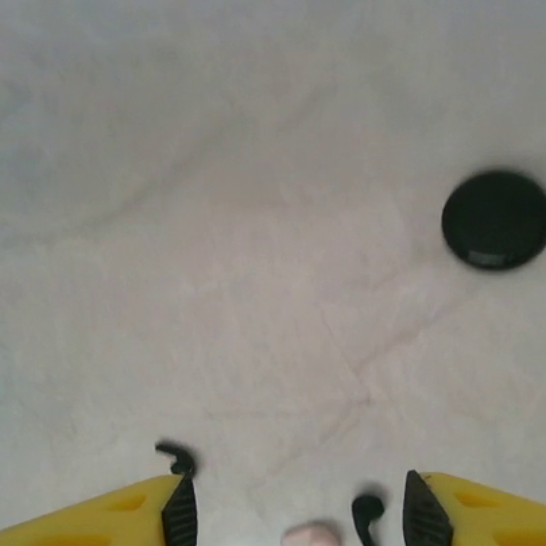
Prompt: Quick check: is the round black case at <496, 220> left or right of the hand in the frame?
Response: right

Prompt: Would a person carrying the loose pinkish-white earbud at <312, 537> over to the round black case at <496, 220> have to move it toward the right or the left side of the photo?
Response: right

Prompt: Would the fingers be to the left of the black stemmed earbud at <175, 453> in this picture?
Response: Nope

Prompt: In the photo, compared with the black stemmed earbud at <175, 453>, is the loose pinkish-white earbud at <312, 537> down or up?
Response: down

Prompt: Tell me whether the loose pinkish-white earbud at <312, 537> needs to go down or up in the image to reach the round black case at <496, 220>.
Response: up

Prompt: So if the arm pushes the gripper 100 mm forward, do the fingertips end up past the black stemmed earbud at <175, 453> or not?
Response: Nope

